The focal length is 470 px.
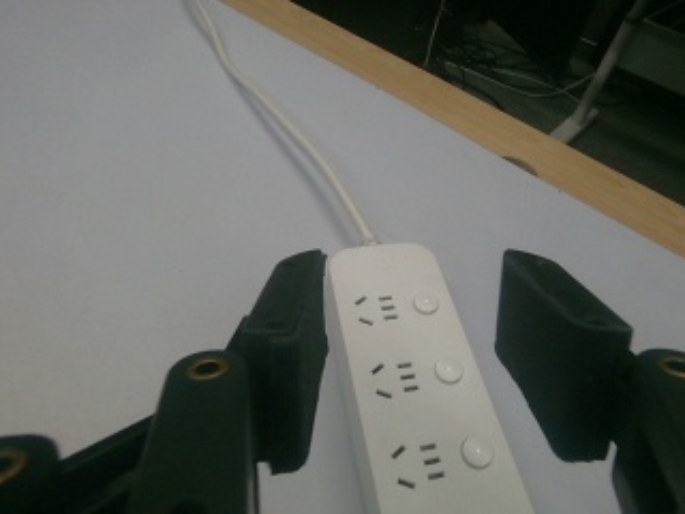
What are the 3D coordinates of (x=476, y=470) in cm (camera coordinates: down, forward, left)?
(9.5, 20.5, -6.0)

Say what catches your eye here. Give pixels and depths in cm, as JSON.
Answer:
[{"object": "white plastic three-socket power strip", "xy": [422, 375], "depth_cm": 23.2}]

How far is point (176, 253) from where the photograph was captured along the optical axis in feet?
1.00

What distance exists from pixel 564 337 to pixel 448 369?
167 mm

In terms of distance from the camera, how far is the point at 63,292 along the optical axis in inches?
11.07

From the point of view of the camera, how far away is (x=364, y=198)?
13.79 inches

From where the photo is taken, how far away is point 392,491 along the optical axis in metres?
0.20

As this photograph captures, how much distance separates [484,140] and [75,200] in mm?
340

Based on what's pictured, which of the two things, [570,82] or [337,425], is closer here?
[337,425]

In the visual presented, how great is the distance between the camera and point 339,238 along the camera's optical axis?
0.32 meters

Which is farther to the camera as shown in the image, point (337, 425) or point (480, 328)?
point (480, 328)

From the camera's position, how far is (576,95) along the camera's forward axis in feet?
5.21

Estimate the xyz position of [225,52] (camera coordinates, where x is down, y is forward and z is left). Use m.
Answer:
(-0.196, 0.449, 0.111)

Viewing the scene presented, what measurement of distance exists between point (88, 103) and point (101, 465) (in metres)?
0.41

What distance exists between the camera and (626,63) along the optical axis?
1284 mm

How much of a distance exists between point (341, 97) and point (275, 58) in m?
0.09

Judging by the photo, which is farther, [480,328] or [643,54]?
[643,54]

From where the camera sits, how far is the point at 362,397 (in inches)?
8.80
